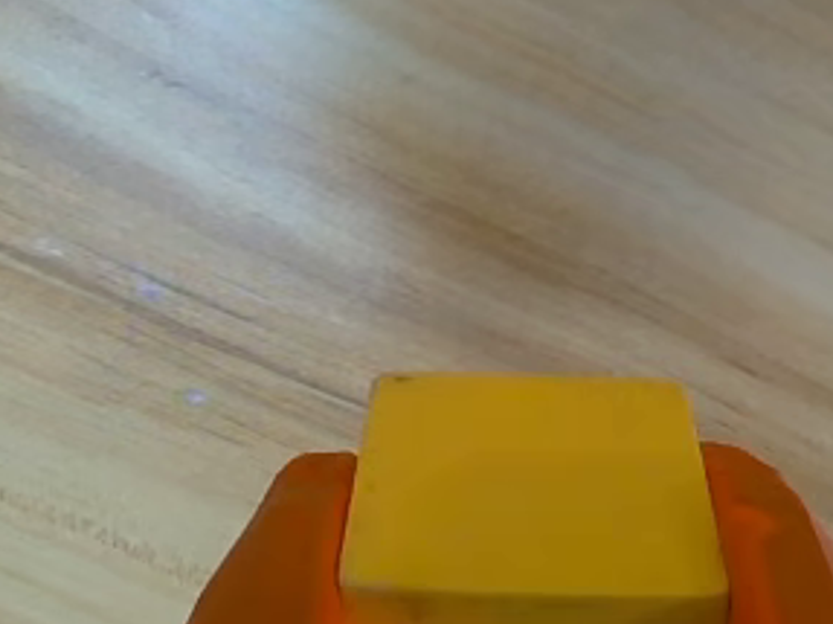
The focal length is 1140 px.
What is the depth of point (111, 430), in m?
0.22
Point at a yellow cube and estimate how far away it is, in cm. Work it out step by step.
Position in the image: (535, 573)
Edges: (341, 573), (724, 573)
Span in pixels = 724 - 341 = 383 px
Real span: about 4.0 cm
Distance from the camera = focal length * real span / span in pixels = 1140 * 4.0 / 383 = 11.9 cm
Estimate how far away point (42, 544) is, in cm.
23.3
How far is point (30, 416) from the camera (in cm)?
21.8
